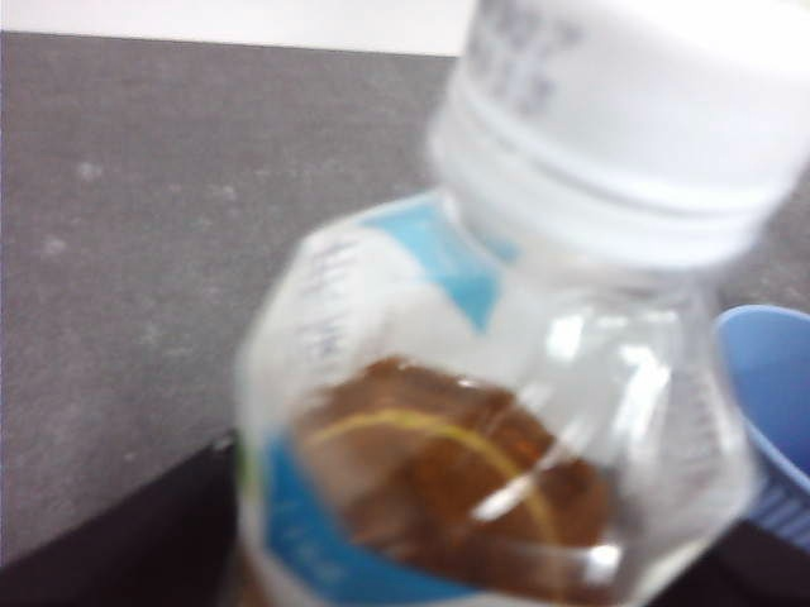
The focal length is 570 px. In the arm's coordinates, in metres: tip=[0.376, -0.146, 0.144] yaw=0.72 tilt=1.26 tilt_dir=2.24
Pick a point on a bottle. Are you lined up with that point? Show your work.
Bottle: pixel (451, 483)
Going straight down, the gripper lands at: (388, 555)
Gap right in the image ≈ 0.011 m
Gap up in the image ≈ 0.005 m
Image right, in the arm's axes = (cos(yaw), sin(yaw)) = (cos(0.72), sin(0.72)) = (0.752, 0.659)
Image up, in the arm's axes = (-sin(yaw), cos(yaw)) = (-0.659, 0.752)
Move = gap right · image right + gap up · image up = 0.011 · (0.752, 0.659) + 0.005 · (-0.659, 0.752) = (0.005, 0.011) m
New position = tip + move = (0.376, -0.146) + (0.005, 0.011) = (0.381, -0.135) m
Length of the move = √(0.005² + 0.011²) = 0.012 m
Lined up (within 0.02 m)? 0.012 < 0.02, so yes
